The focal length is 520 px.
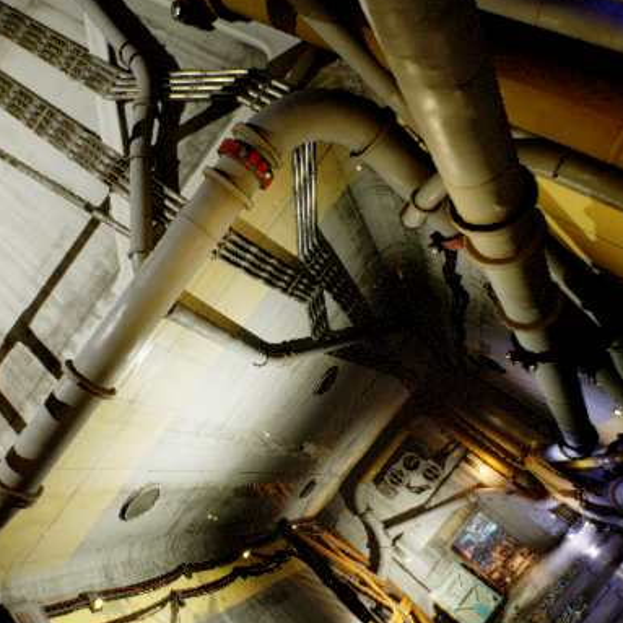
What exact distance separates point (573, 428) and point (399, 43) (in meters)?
8.26

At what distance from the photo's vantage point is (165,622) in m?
8.52

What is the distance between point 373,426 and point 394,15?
18559mm

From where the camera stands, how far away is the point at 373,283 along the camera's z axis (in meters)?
11.5

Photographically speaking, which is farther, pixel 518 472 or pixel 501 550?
pixel 501 550

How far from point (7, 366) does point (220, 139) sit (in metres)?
3.91

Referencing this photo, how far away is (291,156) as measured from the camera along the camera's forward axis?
21.7 feet

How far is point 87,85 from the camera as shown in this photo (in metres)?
6.99

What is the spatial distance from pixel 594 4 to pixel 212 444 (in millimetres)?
8251

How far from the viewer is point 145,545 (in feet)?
31.9

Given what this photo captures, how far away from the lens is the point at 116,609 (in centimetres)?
793

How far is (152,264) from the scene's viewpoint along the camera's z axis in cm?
527

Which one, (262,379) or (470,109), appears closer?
(470,109)

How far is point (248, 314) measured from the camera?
26.2ft

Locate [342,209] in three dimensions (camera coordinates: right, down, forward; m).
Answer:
(0.42, -1.58, 8.52)

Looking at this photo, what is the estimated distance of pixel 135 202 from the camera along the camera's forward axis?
19.1 ft

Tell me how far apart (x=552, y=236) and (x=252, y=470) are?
8708 millimetres

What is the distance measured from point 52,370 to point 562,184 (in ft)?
19.5

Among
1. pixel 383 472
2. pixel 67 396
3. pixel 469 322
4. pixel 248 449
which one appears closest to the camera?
pixel 67 396

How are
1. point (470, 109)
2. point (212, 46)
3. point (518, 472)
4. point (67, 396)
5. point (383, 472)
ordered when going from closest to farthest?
point (470, 109)
point (67, 396)
point (212, 46)
point (518, 472)
point (383, 472)

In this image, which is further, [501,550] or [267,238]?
[501,550]

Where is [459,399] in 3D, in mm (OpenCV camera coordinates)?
(5643, 3550, 21144)

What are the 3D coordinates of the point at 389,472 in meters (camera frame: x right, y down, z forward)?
(3.04, 6.63, 21.28)
